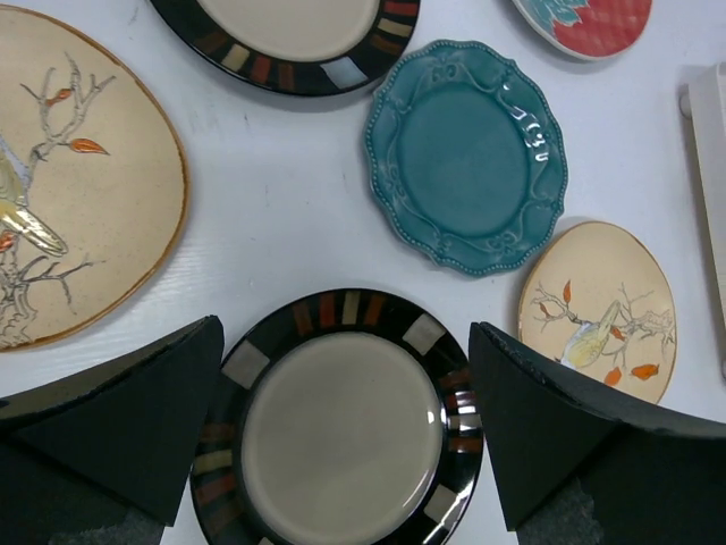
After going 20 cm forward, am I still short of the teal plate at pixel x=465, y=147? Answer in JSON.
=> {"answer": true}
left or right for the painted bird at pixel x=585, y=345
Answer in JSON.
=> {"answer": "right"}
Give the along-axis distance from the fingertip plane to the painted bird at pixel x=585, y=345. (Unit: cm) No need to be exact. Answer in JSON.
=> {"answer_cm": 15}
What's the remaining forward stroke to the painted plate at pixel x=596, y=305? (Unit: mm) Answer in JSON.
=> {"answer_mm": 181}
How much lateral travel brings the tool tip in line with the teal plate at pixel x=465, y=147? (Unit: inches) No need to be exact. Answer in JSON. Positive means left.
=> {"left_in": -4}
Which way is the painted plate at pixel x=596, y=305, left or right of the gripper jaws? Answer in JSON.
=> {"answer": "right"}
